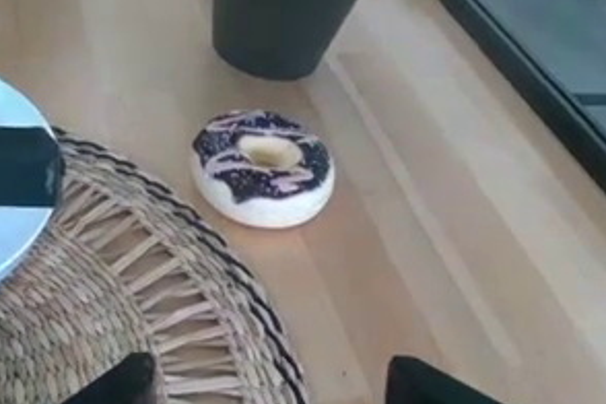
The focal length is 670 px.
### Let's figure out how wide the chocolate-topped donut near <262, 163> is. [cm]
Approximately 7.8 centimetres.

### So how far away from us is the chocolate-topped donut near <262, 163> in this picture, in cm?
Approximately 37.7 centimetres.

